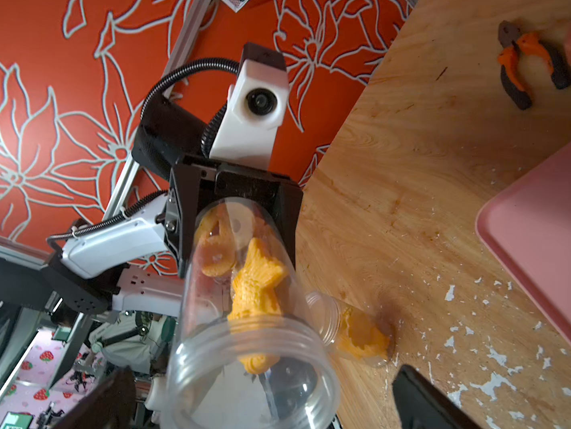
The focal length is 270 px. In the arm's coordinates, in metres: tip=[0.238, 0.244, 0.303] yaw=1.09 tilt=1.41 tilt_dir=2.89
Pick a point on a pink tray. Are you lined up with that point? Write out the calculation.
Pink tray: pixel (567, 228)
Where the gripper would land if lowered straight down: (266, 380)
Error right in the image ≈ 0.105 m
Error up in the image ≈ 0.155 m
Image right, in the arm's axes = (cos(yaw), sin(yaw)) = (cos(1.09), sin(1.09)) = (0.462, 0.887)
Image up, in the arm's axes = (-sin(yaw), cos(yaw)) = (-0.887, 0.462)
Move = error right × image right + error up × image up = 0.105 × (0.462, 0.887) + 0.155 × (-0.887, 0.462) = (-0.089, 0.165) m
Goal = tip + move = (0.238, 0.244) + (-0.089, 0.165) = (0.149, 0.409) m
Length of the move = √((-0.089)² + 0.165²) = 0.187 m
Lined up (within 0.02 m)? 0.187 ≥ 0.02, so no
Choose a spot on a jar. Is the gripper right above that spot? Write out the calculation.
Jar: pixel (357, 336)
Where the gripper would land if lowered straight down: (266, 380)
Error right in the image ≈ -0.117 m, ignoring height (the point only appears right of the landing spot because of the viewpoint)
Error up in the image ≈ 0.129 m
Image right, in the arm's axes = (cos(yaw), sin(yaw)) = (cos(1.09), sin(1.09)) = (0.462, 0.887)
Image up, in the arm's axes = (-sin(yaw), cos(yaw)) = (-0.887, 0.462)
Move = error right × image right + error up × image up = -0.117 × (0.462, 0.887) + 0.129 × (-0.887, 0.462) = (-0.168, -0.044) m
Goal = tip + move = (0.238, 0.244) + (-0.168, -0.044) = (0.070, 0.200) m
Length of the move = √((-0.168)² + (-0.044)²) = 0.174 m
Lined up (within 0.02 m)? 0.174 ≥ 0.02, so no
